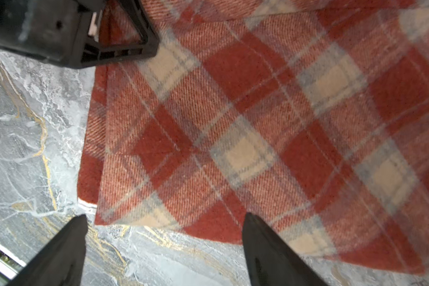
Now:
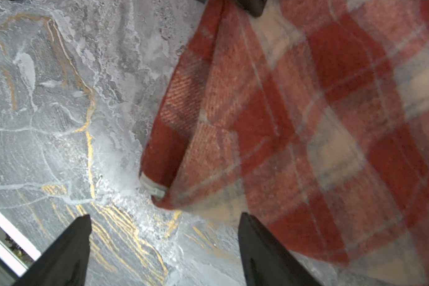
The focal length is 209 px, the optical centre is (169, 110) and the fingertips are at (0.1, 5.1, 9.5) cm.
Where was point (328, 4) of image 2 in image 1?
[228, 28]
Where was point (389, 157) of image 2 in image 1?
[304, 152]
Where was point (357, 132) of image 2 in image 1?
[272, 133]
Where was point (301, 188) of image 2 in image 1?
[214, 189]
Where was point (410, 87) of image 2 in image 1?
[314, 88]
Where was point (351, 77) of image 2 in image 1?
[256, 87]
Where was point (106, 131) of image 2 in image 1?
[59, 153]
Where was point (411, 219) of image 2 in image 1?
[321, 205]
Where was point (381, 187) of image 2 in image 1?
[290, 181]
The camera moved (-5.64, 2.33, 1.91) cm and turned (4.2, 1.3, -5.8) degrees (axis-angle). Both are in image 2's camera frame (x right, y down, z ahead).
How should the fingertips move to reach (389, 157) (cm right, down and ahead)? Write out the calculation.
In image 1: (304, 152)
Lens distortion: small
With the camera's turn undone = (304, 152) rotated by (-4.2, -1.3, 5.8) degrees = (294, 181)
Parallax in x = 294 - 389 = -95 px
Pixels from centre = 294 - 169 = 125 px
Depth = (focal length · move right - pixels from centre · move ahead) / parallax = (209 · (-5.64) - 125 · 1.91) / (-95) = (-1178.76 - 238.75) / (-95) = -1417.51 / (-95) = 14.9 cm
Right of the camera ≈ 15.7 cm
Down from the camera ≈ 3.1 cm
From the fingertips = (right, down, depth) - fingertips = (15.7, 3.1, 14.9) - (0.1, 5.1, 9.5) = (15.6, -2.0, 5.4) cm
Between the fingers? no
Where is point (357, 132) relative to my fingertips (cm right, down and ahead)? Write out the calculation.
In image 1: (272, 133)
Lens distortion: small
With the camera's turn undone = (272, 133) rotated by (-4.2, -1.3, 5.8) degrees = (264, 158)
Parallax in x = 264 - 357 = -93 px
Pixels from centre = 264 - 169 = 95 px
Depth = (focal length · move right - pixels from centre · move ahead) / parallax = (209 · (-5.64) - 95 · 1.91) / (-93) = (-1178.76 - 181.45) / (-93) = -1360.21 / (-93) = 14.6 cm
Right of the camera ≈ 13.2 cm
Down from the camera ≈ 1.4 cm
From the fingertips = (right, down, depth) - fingertips = (13.2, 1.4, 14.6) - (0.1, 5.1, 9.5) = (13.1, -3.7, 5.1) cm
Between the fingers? no
